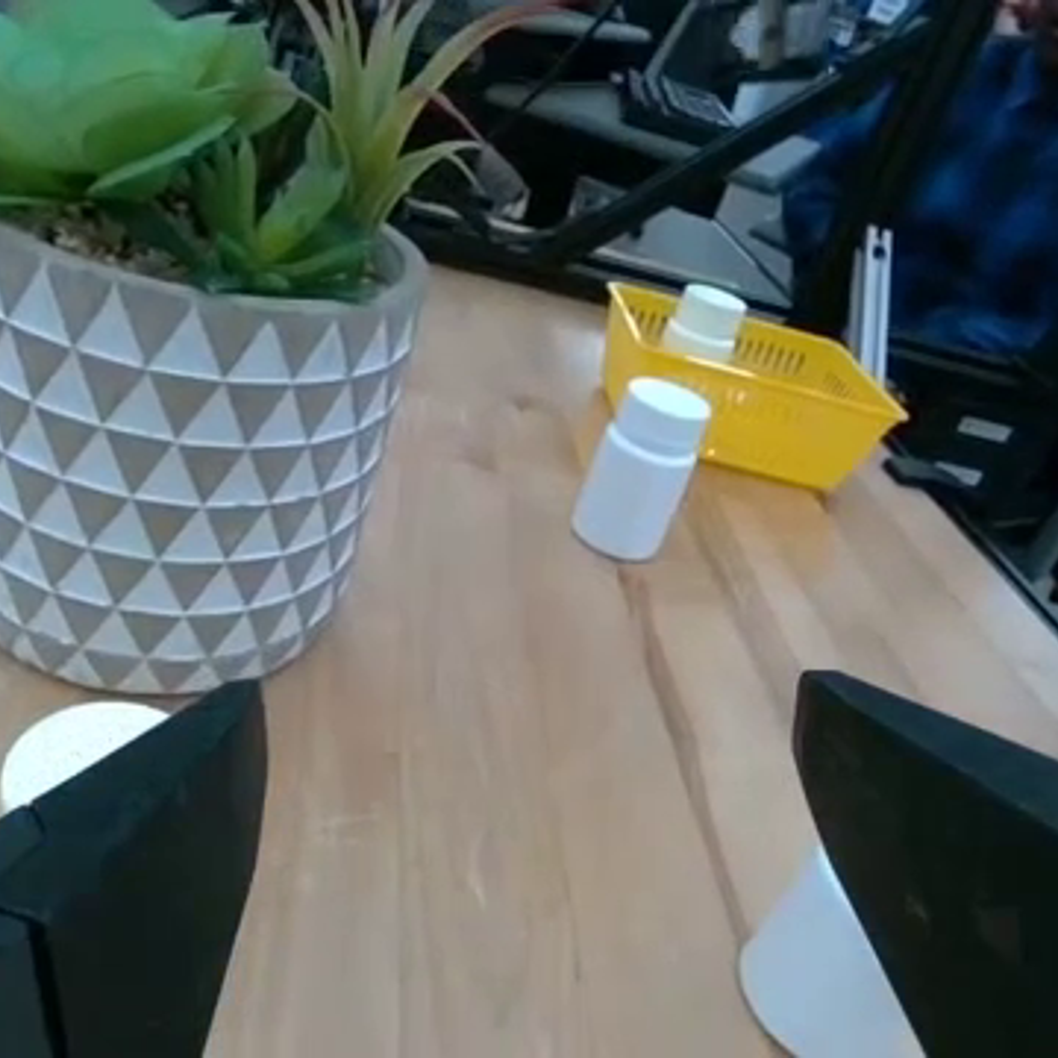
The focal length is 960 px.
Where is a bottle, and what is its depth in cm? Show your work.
Position in the image: (636, 486)
Opposite edges: (607, 554), (675, 385)
Size in pixels = √((675 - 607)² + (554 - 385)²) = 182 px
Actual size ≈ 7.6 cm
Distance = focal length × actual size / size in pixels = 960 × 7.6 / 182 = 40.1 cm
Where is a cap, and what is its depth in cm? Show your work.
Position in the image: (659, 421)
Opposite edges: (620, 401), (703, 431)
Size in pixels = √((703 - 620)² + (431 - 401)²) = 88 px
Actual size ≈ 3.5 cm
Distance = focal length × actual size / size in pixels = 960 × 3.5 / 88 = 38.2 cm
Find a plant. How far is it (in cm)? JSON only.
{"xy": [113, 107], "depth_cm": 21.0}
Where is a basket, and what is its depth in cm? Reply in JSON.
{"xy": [803, 415], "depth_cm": 49.2}
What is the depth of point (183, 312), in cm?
21.2
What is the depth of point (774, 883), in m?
0.274
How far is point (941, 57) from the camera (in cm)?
64.3
